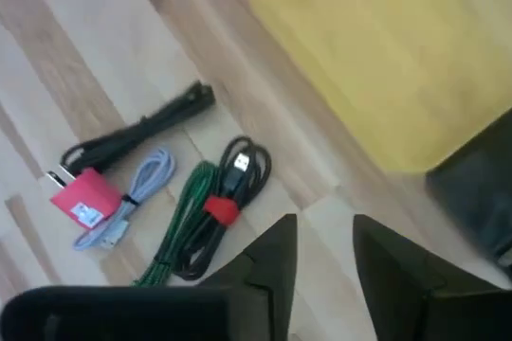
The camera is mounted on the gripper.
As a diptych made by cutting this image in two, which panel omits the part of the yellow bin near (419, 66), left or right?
left
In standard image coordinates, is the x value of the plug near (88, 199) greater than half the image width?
no
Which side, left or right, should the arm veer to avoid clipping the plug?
right
